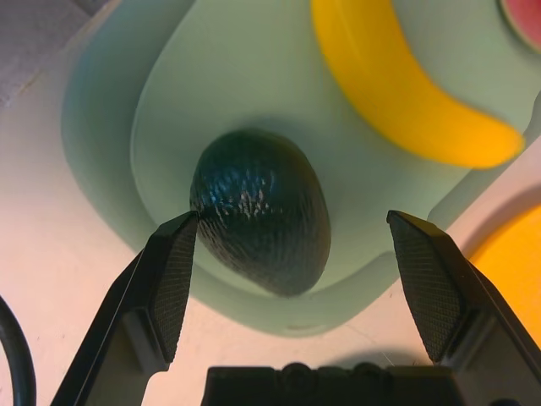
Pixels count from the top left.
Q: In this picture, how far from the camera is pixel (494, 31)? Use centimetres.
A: around 19.4 cm
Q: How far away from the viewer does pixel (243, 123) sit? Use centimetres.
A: around 17.6 cm
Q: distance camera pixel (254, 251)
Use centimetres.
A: around 13.1 cm
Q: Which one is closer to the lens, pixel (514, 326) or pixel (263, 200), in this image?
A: pixel (514, 326)
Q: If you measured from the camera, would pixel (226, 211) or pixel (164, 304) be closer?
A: pixel (164, 304)
